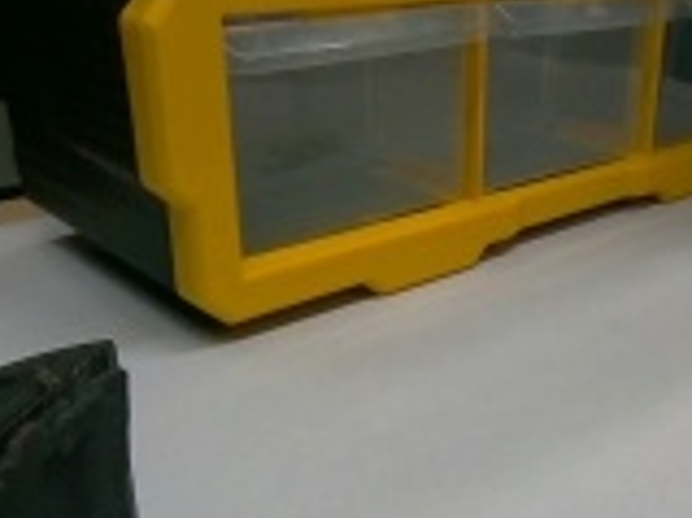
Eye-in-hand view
1. What's the distance to the point at 472,150 from the camera position?
around 40.0 cm
2. What's the distance to the point at 137,15 from the camera position?
around 29.7 cm
3. What's the distance to the point at 367,167 from the camera position?
around 37.3 cm
4. What's the distance to the point at 624,354 from the camera position?
around 32.5 cm
